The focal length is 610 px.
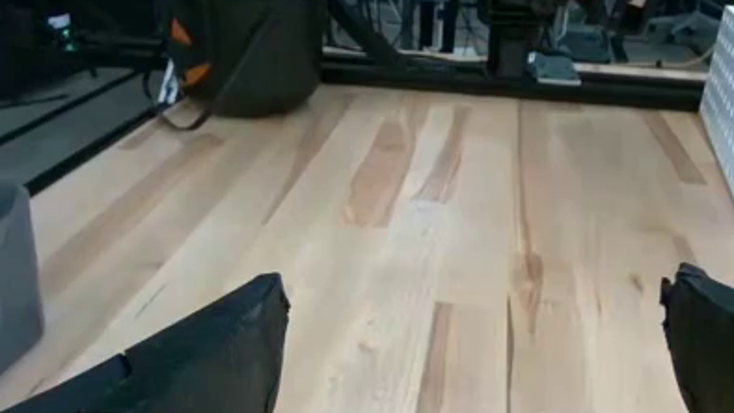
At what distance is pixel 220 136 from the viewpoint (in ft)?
1.960

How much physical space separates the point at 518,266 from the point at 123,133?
408mm

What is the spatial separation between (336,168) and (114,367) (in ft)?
1.524

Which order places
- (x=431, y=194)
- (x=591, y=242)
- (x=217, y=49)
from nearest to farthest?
1. (x=591, y=242)
2. (x=431, y=194)
3. (x=217, y=49)

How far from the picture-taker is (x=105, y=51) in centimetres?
79.8

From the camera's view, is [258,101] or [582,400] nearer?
[582,400]

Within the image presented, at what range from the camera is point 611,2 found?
0.467 metres

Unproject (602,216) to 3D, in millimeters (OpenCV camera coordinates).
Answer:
(183, 8, 455)

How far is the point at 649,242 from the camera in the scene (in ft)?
1.383

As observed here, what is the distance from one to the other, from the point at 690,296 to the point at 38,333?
13.40 inches

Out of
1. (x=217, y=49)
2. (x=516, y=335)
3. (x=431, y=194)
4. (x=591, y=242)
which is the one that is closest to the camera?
(x=516, y=335)

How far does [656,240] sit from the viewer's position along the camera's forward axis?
42.4 centimetres

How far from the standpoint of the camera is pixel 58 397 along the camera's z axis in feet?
0.225

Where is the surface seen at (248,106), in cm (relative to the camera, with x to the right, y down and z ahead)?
(-11.6, -10.0, 62.3)

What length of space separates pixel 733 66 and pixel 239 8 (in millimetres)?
463

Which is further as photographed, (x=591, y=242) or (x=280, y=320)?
(x=591, y=242)

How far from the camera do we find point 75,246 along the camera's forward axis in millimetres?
424

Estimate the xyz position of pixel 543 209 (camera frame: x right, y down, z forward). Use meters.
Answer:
(0.139, 0.002, 0.468)

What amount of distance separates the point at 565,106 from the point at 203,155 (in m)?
0.399

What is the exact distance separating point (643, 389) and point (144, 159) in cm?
44.1

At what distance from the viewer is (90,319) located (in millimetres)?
357

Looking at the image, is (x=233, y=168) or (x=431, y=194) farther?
(x=233, y=168)

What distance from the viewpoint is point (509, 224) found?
1.470 feet
